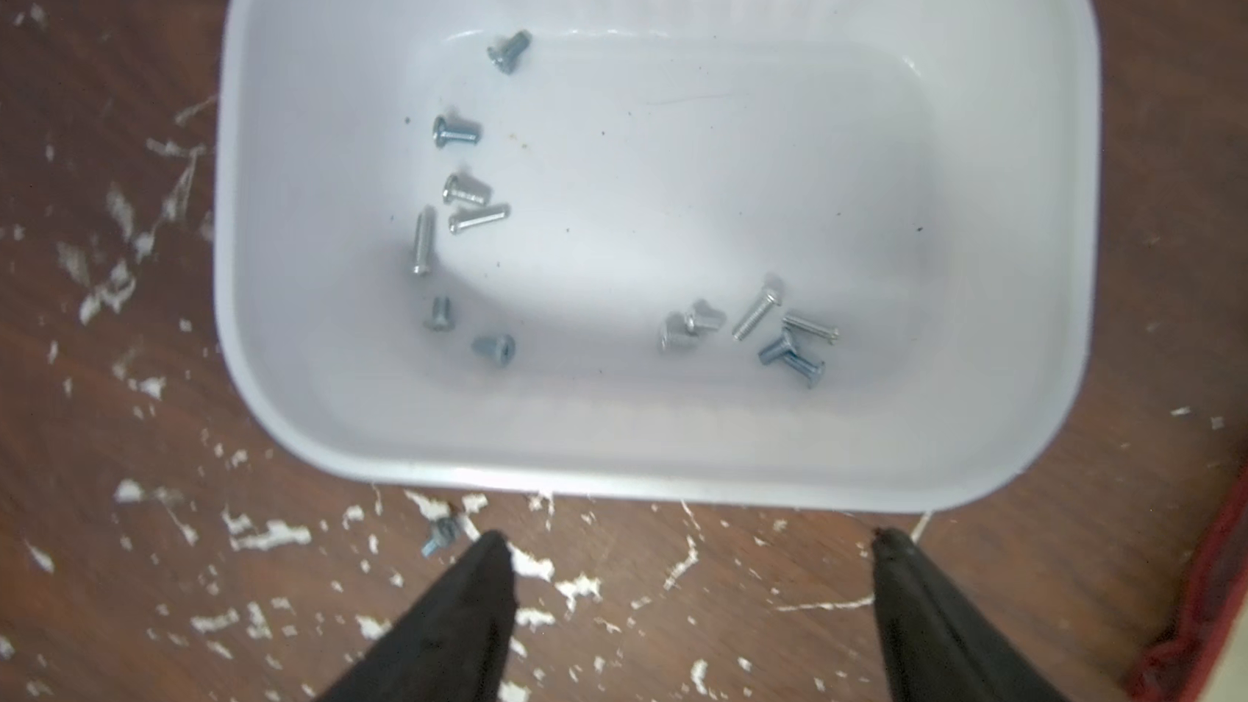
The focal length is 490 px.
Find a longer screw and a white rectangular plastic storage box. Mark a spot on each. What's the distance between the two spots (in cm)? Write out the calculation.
Longer screw: pixel (770, 298), depth: about 19.4 cm
White rectangular plastic storage box: pixel (799, 93), depth: about 19.5 cm
Offset in the image plane: about 7.6 cm
Depth offset = 19.5 - 19.4 = 0.1 cm
Straight-line distance = sqrt(offset in the image plane^2 + depth offset^2) = sqrt(7.6^2 + 0.1^2) = 7.6 cm
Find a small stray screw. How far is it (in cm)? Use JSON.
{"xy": [810, 369], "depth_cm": 19.4}
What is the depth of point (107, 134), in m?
0.21
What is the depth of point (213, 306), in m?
0.21
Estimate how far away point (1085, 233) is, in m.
0.13
